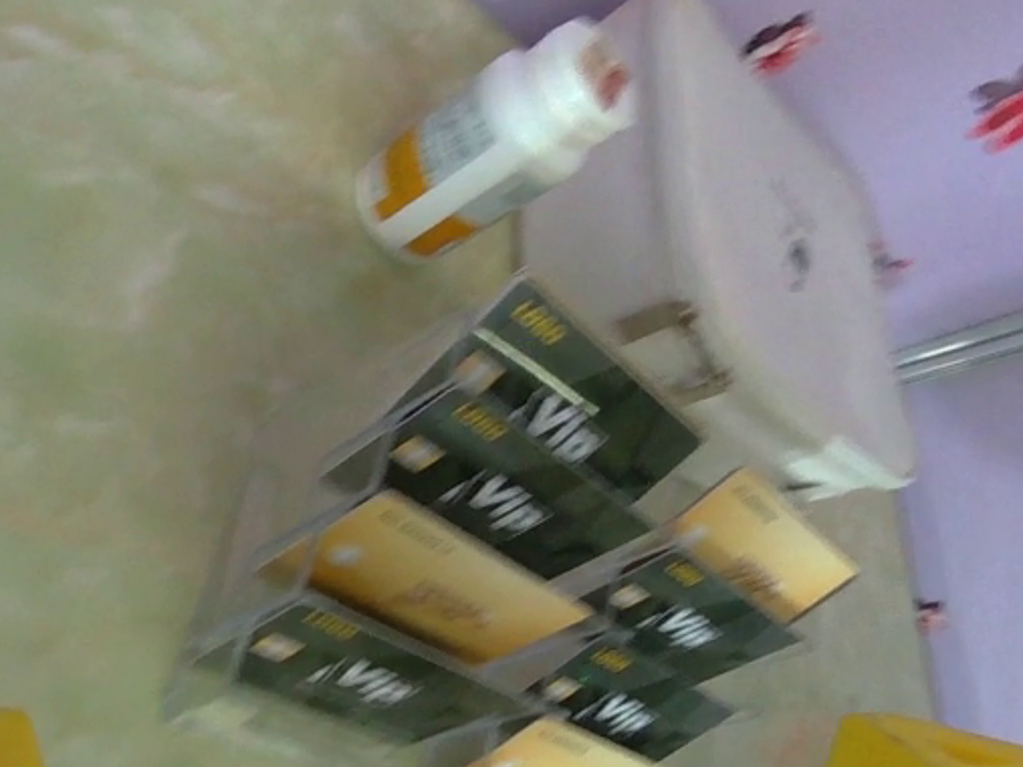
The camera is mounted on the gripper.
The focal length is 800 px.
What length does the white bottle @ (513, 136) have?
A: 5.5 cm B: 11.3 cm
B

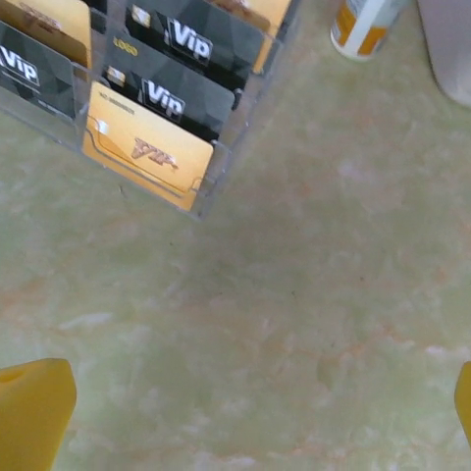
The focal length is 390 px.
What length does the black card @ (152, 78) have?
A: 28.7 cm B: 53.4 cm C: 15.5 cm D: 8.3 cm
D

